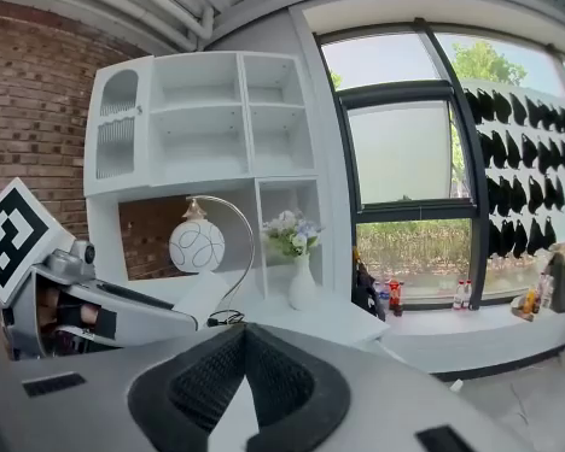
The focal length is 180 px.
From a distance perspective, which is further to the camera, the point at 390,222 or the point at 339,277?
the point at 390,222

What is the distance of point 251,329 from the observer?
0.10 meters

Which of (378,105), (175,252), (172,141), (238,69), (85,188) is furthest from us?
(378,105)

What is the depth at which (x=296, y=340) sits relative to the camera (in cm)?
8.7

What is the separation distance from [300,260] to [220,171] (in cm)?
59.4

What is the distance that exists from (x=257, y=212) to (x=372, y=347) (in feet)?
2.02

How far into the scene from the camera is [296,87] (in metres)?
0.81

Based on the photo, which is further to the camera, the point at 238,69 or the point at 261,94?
the point at 261,94

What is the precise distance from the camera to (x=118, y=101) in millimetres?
516

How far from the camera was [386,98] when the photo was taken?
1.08 m

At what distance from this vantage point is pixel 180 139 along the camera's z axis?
0.80 metres

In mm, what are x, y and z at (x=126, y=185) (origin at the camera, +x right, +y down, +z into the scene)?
(-577, -165, 524)

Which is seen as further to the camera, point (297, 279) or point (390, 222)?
point (390, 222)

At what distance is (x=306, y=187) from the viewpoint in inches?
34.81

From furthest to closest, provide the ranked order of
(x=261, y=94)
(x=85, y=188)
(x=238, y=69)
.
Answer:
(x=261, y=94) → (x=238, y=69) → (x=85, y=188)

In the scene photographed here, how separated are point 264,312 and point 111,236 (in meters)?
0.79

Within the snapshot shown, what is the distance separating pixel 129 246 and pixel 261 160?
91.6 centimetres

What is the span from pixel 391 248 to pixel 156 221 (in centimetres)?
164.9

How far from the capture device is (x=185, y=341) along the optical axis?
7.5 cm

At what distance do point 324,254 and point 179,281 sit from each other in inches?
28.23

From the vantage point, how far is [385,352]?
43.7 centimetres

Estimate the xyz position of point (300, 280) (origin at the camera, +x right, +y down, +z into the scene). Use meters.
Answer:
(0.065, 0.192, 0.638)

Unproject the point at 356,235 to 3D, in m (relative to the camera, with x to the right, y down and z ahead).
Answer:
(0.511, 0.063, 1.247)
